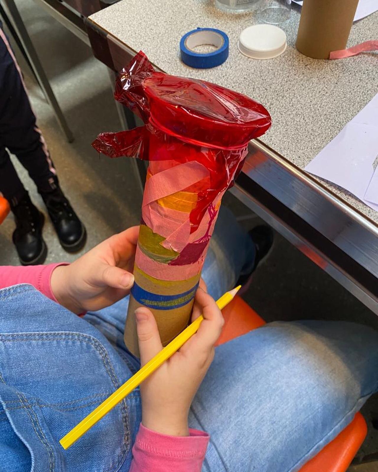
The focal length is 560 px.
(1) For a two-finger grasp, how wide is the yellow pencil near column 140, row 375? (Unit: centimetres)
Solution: 0.8 cm.
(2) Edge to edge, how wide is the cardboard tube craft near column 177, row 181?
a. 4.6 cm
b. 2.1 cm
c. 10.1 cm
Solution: c
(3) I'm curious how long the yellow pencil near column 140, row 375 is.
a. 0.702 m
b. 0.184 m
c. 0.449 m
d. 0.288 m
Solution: b
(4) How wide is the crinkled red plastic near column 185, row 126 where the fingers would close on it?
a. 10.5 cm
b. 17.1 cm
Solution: a
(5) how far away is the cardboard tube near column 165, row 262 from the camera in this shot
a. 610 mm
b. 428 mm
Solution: b
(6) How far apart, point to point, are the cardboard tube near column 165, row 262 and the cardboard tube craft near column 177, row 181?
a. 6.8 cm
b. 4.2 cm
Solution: a
